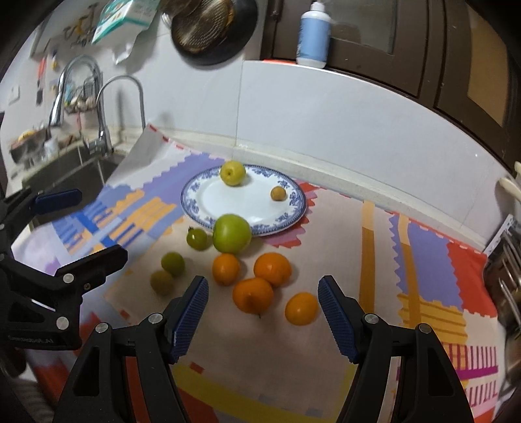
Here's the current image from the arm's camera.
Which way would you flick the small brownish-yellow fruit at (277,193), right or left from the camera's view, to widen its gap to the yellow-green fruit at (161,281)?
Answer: Right
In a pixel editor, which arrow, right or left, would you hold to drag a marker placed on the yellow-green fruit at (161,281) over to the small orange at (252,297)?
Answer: Right
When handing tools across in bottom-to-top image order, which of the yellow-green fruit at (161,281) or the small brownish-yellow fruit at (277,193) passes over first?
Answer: The yellow-green fruit
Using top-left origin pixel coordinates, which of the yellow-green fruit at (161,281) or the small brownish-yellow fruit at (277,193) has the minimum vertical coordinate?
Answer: The small brownish-yellow fruit
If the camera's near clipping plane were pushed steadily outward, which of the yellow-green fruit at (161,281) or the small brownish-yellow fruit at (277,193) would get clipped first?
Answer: The yellow-green fruit
